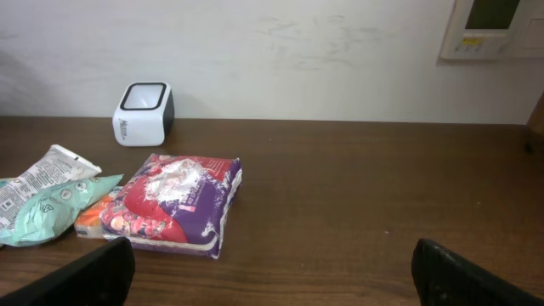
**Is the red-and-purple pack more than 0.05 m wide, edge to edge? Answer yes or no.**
Yes

